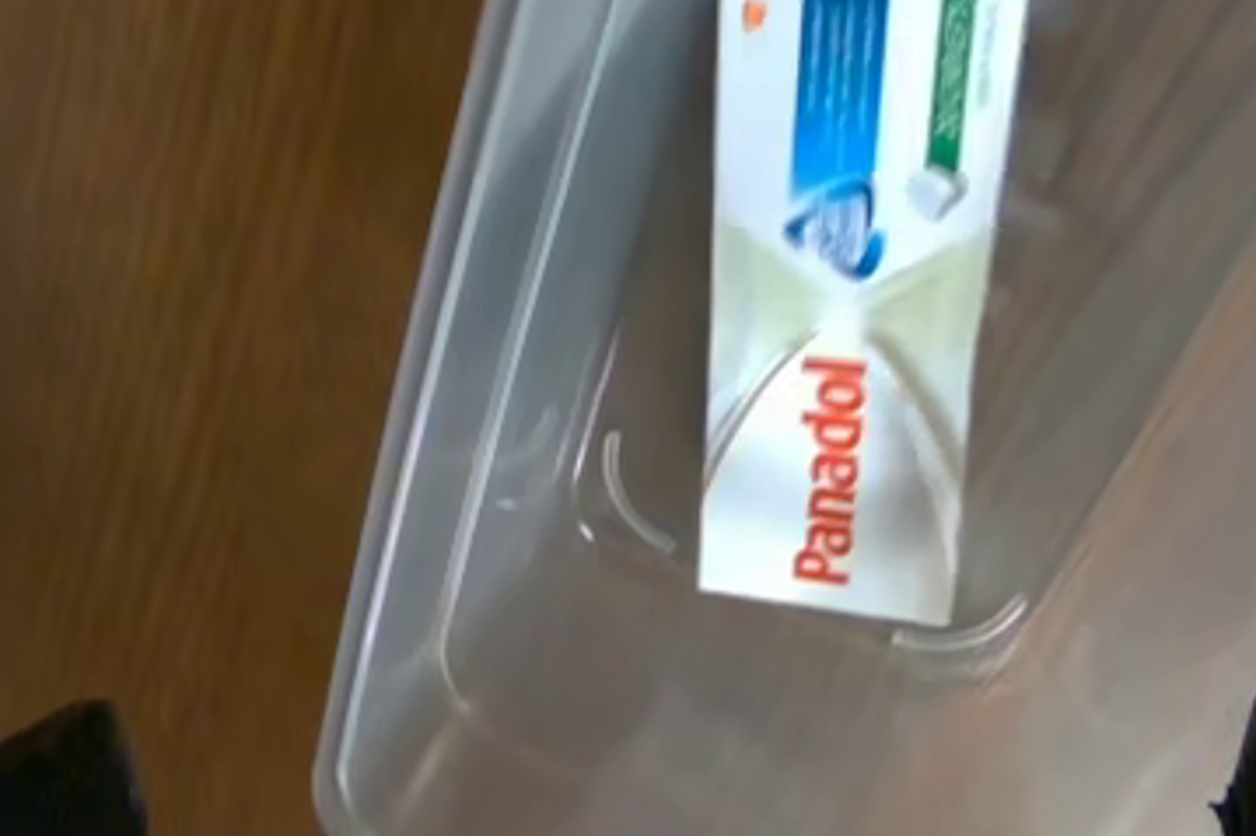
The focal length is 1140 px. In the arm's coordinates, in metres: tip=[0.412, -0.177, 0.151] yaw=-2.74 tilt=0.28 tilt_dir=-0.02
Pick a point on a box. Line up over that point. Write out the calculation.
Box: at (851, 288)
Spot straight below the gripper: (866, 317)
Offset right in the image: about -0.003 m
Offset up in the image: about 0.006 m
Image right, in the arm's axes = (cos(yaw), sin(yaw)) = (cos(-2.74), sin(-2.74)) = (-0.920, -0.391)
Image up, in the arm's axes = (-sin(yaw), cos(yaw)) = (0.391, -0.920)
Move = offset right * image right + offset up * image up = -0.003 * (-0.920, -0.391) + 0.006 * (0.391, -0.920) = (0.005, -0.004) m
Goal = tip + move = (0.412, -0.177) + (0.005, -0.004) = (0.417, -0.181) m
Distance to move = sqrt(0.005^2 + (-0.004)^2) = 0.006 m
Lined up to begin with (within 0.02 m)? 0.006 < 0.02, so yes
